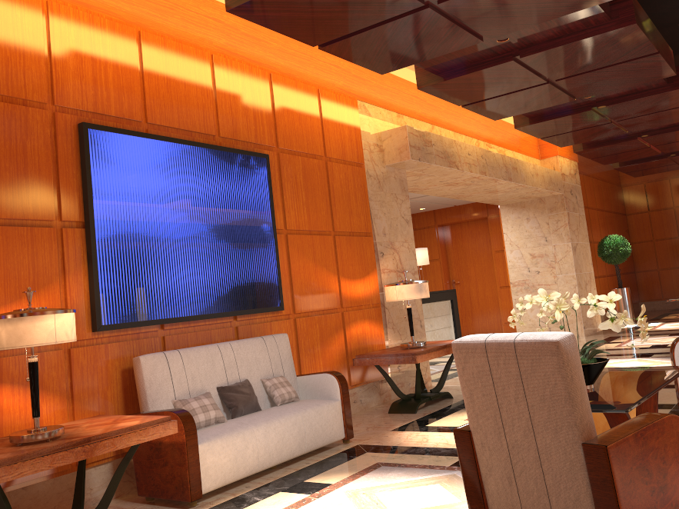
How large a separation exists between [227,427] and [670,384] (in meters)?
4.57

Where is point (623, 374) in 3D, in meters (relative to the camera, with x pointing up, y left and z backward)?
(-0.78, -1.84, -4.51)

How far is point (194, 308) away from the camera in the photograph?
5.32 metres

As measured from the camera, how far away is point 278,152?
656 centimetres

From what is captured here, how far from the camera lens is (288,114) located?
22.1 feet

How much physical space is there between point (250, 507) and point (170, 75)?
3.37 meters

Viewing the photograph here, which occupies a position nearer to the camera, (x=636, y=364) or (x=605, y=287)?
(x=636, y=364)

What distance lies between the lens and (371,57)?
237 inches

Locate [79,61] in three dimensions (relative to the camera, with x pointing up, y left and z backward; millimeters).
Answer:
(1372, 1853, -4764)

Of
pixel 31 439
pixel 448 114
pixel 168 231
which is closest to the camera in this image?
pixel 31 439

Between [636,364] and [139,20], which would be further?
[636,364]

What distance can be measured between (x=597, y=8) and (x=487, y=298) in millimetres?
10658

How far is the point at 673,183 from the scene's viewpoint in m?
18.4

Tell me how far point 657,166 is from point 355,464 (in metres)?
12.3

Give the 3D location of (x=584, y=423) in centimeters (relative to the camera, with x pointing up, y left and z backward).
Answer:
(-60, -88, -249)

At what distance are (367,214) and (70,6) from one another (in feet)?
13.0

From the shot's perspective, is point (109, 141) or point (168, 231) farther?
point (168, 231)

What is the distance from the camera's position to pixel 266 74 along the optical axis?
6.52 m

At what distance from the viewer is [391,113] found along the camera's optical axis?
863 centimetres

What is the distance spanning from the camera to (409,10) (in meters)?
5.10

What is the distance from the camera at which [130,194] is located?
16.2 ft

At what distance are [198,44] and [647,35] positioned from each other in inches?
163

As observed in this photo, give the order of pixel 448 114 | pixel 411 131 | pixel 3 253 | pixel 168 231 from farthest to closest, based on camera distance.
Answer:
pixel 448 114 → pixel 411 131 → pixel 168 231 → pixel 3 253
